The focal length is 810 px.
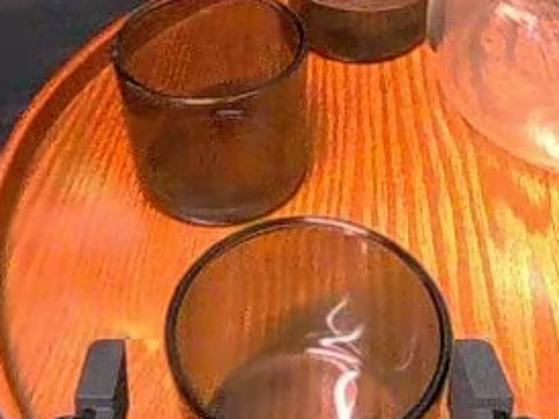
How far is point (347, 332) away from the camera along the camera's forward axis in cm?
20.3

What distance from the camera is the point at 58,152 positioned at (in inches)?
12.56

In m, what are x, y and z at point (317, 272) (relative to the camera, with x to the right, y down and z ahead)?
(0.009, 0.015, 0.196)

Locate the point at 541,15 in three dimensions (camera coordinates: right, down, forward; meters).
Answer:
(0.088, -0.066, 0.267)

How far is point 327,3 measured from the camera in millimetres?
333

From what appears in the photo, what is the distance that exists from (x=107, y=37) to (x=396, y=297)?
8.57 inches

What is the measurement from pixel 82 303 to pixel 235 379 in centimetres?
8.2

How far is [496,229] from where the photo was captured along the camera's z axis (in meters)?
0.28

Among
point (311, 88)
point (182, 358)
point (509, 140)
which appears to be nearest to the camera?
point (182, 358)

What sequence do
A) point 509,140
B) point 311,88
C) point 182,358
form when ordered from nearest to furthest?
point 182,358 → point 509,140 → point 311,88

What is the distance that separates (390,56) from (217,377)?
7.68 inches

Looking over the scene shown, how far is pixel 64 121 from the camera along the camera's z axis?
332mm

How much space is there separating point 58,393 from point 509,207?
165 millimetres

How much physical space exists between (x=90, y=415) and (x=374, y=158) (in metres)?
0.18

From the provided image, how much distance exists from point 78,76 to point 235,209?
0.11m

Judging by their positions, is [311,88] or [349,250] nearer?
[349,250]

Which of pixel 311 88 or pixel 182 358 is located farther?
pixel 311 88

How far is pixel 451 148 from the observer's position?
12.38 inches

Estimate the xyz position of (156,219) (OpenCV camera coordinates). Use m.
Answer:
(-0.045, 0.003, 0.293)

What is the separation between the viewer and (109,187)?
1.002 feet

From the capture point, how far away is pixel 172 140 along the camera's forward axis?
0.861 ft

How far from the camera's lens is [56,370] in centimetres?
24.9
